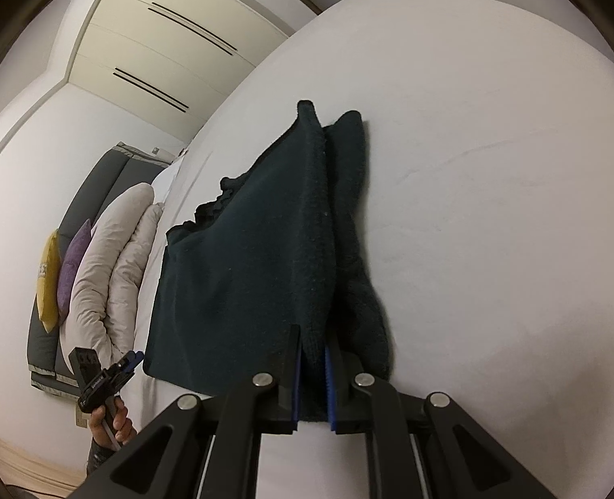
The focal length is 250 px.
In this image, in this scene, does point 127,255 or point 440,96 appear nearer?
point 440,96

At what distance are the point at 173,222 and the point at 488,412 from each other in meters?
0.80

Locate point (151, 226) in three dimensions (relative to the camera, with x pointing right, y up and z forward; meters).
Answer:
(-0.679, 0.114, 0.929)

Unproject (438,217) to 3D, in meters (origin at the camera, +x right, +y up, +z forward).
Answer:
(0.069, 0.018, 0.117)

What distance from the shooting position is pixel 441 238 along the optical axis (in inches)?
4.41

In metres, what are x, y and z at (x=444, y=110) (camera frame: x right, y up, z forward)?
(0.096, 0.100, 0.136)

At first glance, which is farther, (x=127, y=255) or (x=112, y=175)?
(x=112, y=175)

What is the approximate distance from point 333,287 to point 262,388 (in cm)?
6.7

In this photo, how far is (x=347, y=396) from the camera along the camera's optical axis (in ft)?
0.23

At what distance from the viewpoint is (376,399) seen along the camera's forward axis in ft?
0.20

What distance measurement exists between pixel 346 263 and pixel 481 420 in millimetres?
106

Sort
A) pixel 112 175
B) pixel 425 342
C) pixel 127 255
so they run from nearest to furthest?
pixel 425 342, pixel 127 255, pixel 112 175

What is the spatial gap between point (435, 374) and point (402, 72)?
25.0 centimetres

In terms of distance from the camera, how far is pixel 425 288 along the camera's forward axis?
0.11 metres

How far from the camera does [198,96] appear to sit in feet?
6.26

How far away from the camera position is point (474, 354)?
8.0 cm

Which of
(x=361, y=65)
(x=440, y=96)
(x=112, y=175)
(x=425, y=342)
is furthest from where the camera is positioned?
(x=112, y=175)

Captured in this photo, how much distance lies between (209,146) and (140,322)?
0.63 metres

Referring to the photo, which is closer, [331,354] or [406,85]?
[331,354]

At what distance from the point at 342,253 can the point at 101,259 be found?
98.3 cm

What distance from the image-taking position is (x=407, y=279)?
118mm

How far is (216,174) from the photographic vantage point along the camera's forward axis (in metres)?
0.49

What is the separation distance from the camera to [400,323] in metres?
0.11
